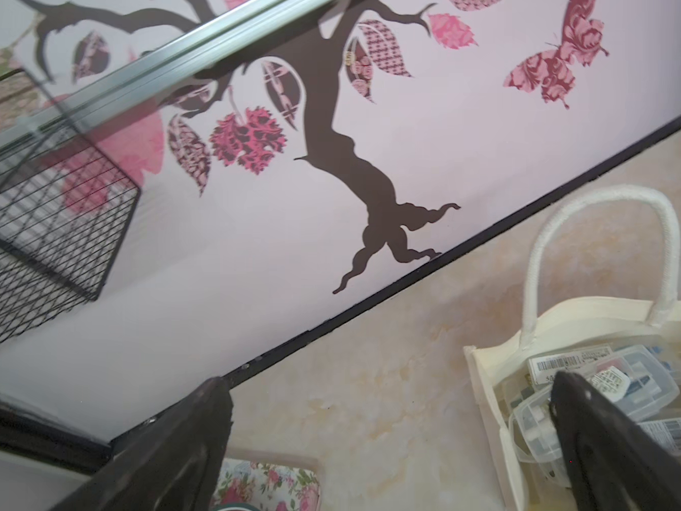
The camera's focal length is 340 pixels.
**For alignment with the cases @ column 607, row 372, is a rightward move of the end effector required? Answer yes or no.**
yes

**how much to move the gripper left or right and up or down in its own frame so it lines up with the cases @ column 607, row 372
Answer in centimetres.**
right by 19.3; down by 16.7

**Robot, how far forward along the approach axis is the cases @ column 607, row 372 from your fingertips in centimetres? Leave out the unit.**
14.1

